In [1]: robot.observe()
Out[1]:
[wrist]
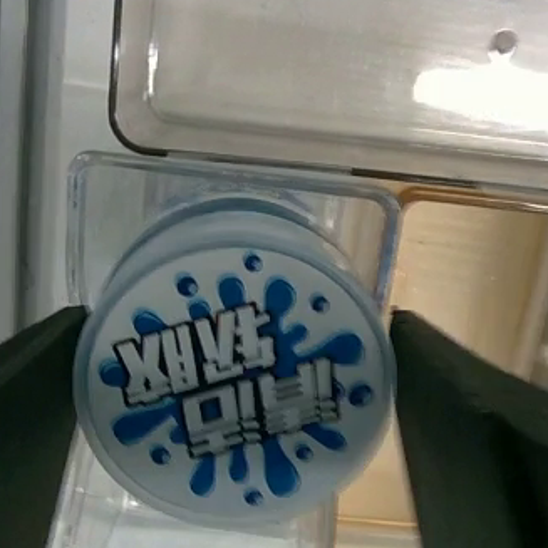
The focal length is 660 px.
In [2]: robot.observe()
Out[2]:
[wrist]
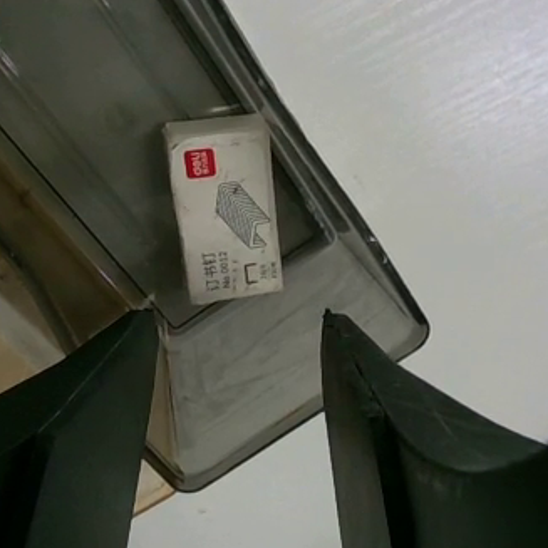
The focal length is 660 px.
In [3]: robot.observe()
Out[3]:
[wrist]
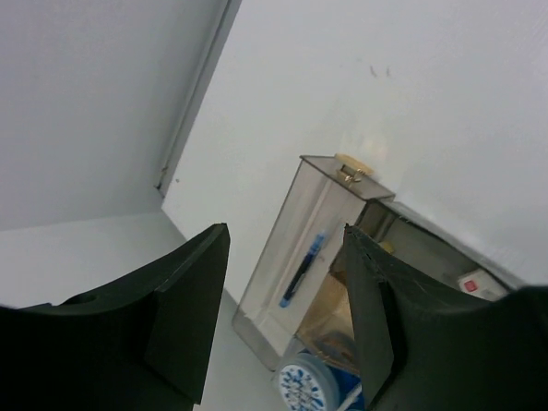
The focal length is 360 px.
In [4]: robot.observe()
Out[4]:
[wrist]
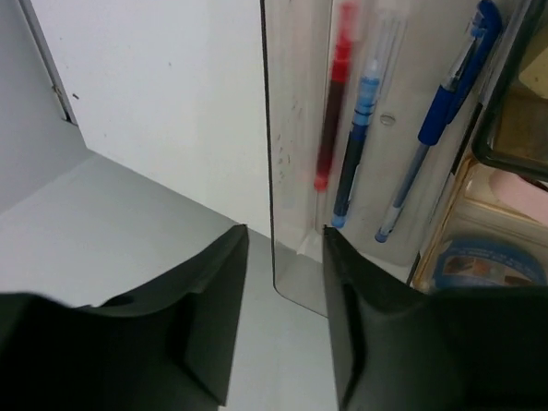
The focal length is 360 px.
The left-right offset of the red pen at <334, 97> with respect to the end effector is 27 mm to the right.
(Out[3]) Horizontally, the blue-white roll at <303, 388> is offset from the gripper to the right.
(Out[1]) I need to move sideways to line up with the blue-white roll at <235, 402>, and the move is 1 mm to the right.
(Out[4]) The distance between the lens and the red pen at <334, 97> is 194 mm.
